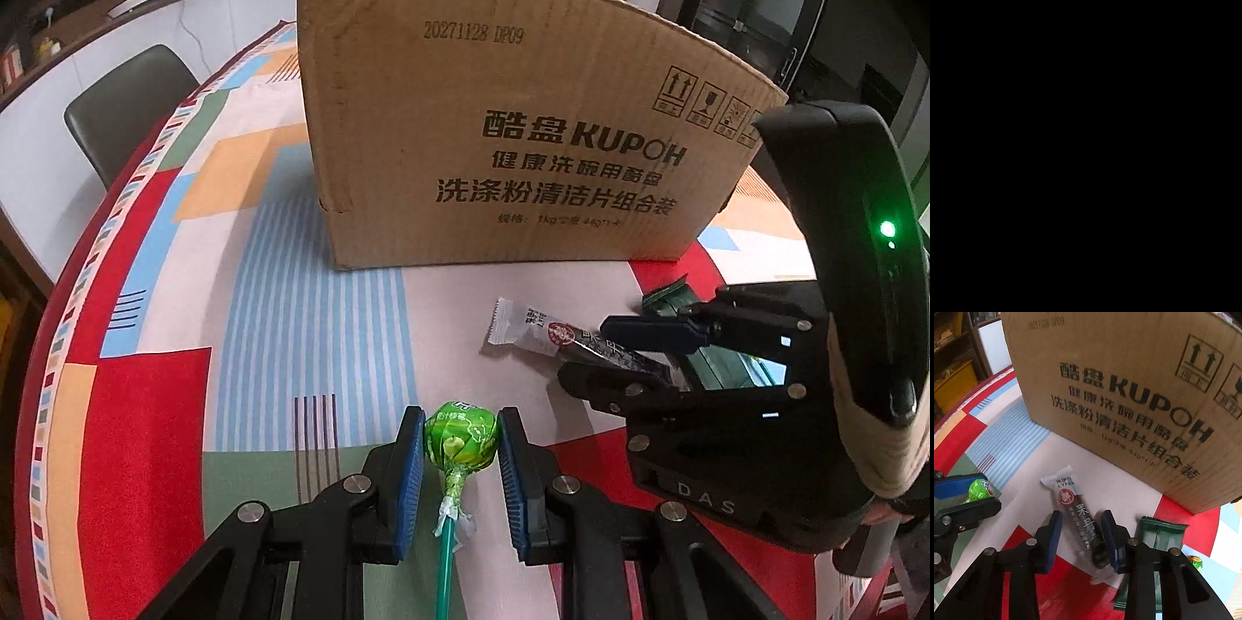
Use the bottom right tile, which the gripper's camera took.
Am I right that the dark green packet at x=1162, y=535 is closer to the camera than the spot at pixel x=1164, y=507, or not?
yes
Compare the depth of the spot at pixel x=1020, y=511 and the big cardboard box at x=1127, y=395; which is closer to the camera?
the big cardboard box at x=1127, y=395
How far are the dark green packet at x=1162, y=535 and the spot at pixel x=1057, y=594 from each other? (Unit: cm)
10.8 centimetres
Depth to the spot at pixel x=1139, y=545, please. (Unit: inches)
2.8 inches
